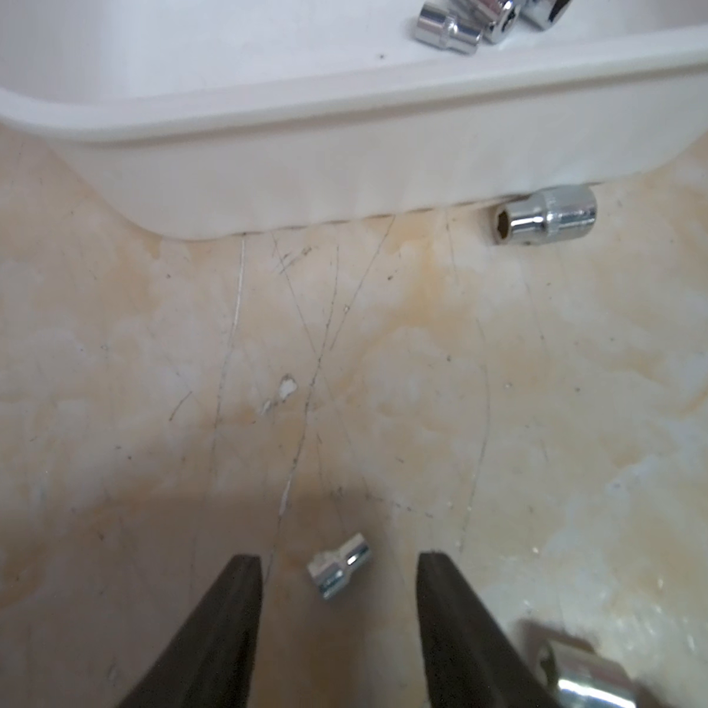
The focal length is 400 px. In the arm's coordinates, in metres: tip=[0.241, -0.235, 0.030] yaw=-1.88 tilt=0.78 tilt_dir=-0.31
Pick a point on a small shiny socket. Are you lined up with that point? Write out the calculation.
Small shiny socket: pixel (556, 215)
Spot straight below the gripper: (335, 558)
Error right in the picture: about 0.073 m
Error up in the picture: about 0.099 m
Picture right, in the arm's axes = (cos(yaw), sin(yaw)) = (cos(-1.88), sin(-1.88)) = (-0.304, -0.953)
Picture up, in the arm's axes = (-sin(yaw), cos(yaw)) = (0.953, -0.304)
Move = error right * picture right + error up * picture up = 0.073 * (-0.304, -0.953) + 0.099 * (0.953, -0.304) = (0.072, -0.100) m
Target = tip + move = (0.241, -0.235) + (0.072, -0.100) = (0.313, -0.335) m
Distance to move = sqrt(0.072^2 + (-0.100)^2) = 0.123 m
Lined up (within 0.02 m)? 0.123 >= 0.02, so no
